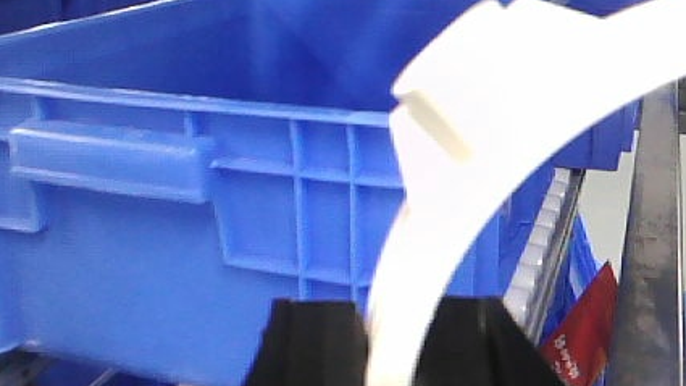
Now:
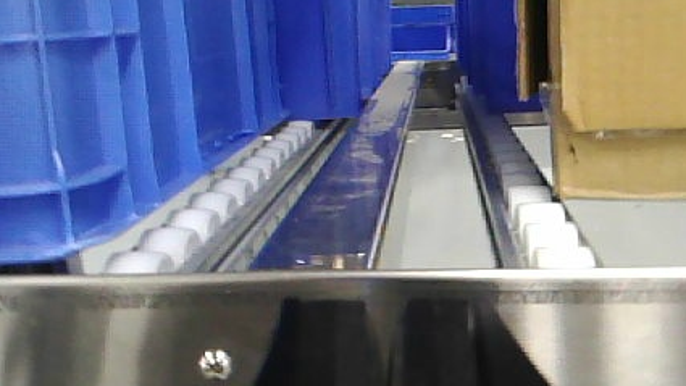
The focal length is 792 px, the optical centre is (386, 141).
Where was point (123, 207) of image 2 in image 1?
hidden
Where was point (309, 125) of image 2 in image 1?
[568, 174]
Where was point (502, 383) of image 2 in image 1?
on the gripper
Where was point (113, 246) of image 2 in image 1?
out of view
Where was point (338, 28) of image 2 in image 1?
hidden
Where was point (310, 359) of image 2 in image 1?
on the gripper
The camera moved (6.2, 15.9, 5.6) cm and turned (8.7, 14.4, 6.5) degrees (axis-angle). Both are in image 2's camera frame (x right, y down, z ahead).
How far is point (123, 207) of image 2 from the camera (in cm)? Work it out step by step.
In image 1: hidden, so can't triangulate
Depth by eye ≈ 33.3 cm
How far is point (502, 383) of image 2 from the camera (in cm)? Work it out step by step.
In image 1: it moves with the camera, so can't triangulate
Depth by eye ≈ 9.4 cm
